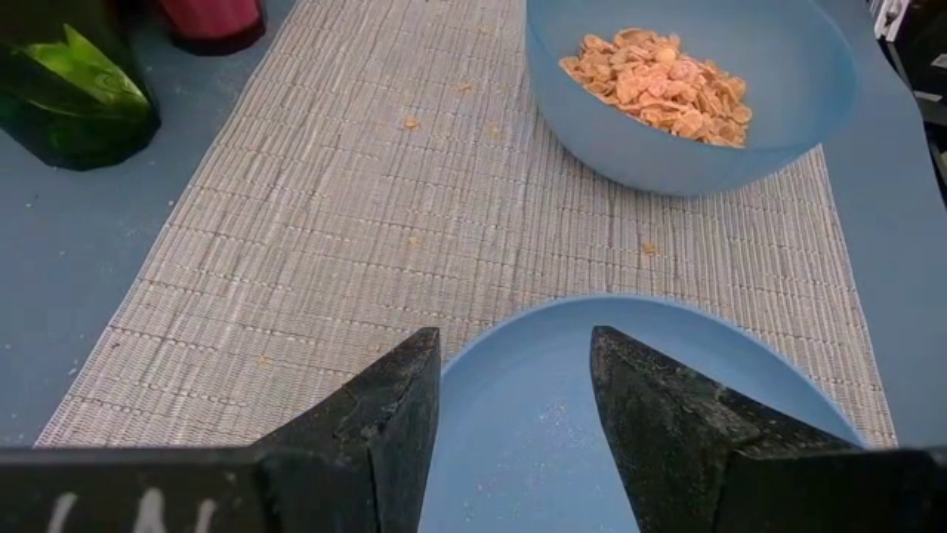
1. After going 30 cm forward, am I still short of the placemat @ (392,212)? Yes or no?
no
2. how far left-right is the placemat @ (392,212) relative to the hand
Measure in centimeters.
5 cm left
